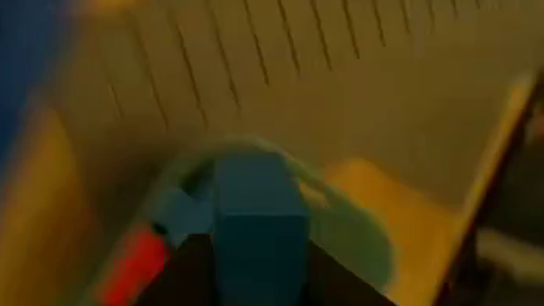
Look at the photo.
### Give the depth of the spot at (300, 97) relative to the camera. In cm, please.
That's 45.1 cm.

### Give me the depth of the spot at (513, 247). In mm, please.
The spot at (513, 247) sits about 558 mm away.

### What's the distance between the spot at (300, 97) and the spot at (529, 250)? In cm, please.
That's roughly 30.1 cm.

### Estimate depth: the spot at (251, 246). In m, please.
It's 0.079 m away.

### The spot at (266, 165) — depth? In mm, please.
Close to 100 mm.

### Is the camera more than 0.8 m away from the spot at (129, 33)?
no

